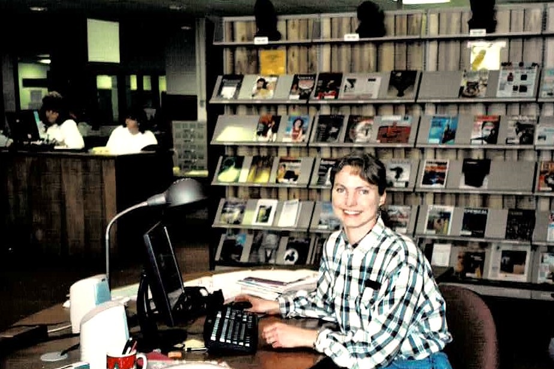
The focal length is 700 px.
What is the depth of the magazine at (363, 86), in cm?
563.7
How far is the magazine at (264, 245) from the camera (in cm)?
605.5
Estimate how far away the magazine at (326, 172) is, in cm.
578.9
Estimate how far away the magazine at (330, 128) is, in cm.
577.7
